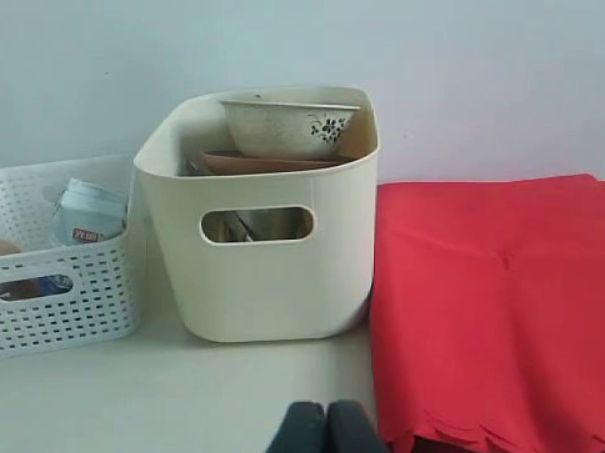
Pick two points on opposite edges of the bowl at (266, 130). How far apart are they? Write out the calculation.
Actual span ≈ 9.9 cm
Edge pixels: (229, 127), (341, 134)
Apparent span = √((341 - 229)² + (134 - 127)²) = 112 px
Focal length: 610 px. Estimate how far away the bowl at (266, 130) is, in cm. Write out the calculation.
Depth = focal length × actual span / apparent span = 610 × 9.9 / 112 = 53.9 cm
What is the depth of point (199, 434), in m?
0.403
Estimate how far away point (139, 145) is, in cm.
67.5
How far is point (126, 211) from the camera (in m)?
0.477
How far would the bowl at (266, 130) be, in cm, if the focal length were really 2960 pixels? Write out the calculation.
Depth = focal length × actual span / apparent span = 2960 × 9.9 / 112 = 261.6 cm
